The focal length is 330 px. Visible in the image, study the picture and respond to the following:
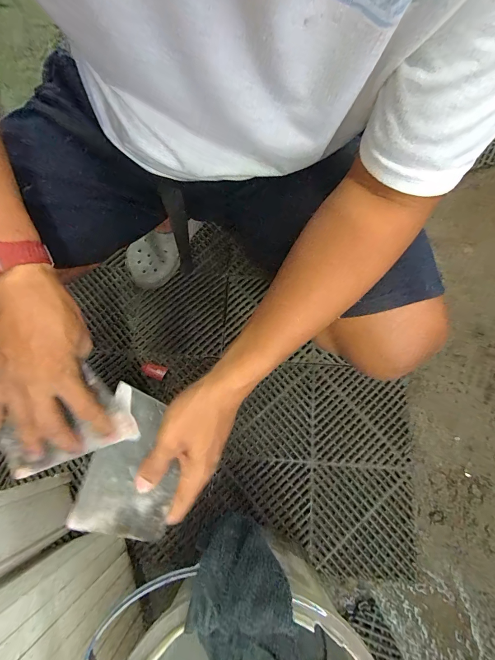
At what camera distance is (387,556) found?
61.6 cm

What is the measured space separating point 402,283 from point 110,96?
34.9 cm

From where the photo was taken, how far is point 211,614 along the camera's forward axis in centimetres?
31.8

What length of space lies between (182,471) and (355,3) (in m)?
0.38

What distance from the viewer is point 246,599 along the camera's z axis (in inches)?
12.80

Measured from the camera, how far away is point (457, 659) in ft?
1.89

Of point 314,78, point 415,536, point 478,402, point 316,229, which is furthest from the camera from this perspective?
point 478,402

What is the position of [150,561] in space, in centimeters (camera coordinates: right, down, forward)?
(-18.4, 43.8, 61.8)

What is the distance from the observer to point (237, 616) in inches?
12.44

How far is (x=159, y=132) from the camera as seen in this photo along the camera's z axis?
32.7 cm

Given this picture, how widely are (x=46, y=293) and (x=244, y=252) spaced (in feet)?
1.71

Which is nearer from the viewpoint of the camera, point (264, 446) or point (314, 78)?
point (314, 78)

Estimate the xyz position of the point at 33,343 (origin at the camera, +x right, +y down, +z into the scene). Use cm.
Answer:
(-19.1, 1.2, 29.2)

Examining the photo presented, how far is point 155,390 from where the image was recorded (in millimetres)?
699

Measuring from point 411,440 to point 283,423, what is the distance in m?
0.26

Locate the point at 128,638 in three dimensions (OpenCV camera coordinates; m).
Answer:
(-0.175, 0.454, 0.481)

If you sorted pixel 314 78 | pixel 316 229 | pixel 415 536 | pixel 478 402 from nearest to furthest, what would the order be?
pixel 314 78 < pixel 316 229 < pixel 415 536 < pixel 478 402

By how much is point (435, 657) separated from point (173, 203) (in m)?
0.87

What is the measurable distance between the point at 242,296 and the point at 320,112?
50.4cm

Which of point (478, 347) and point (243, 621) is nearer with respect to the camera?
point (243, 621)

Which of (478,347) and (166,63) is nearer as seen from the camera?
(166,63)

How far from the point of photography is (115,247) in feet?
1.65

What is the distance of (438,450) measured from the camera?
0.67 m
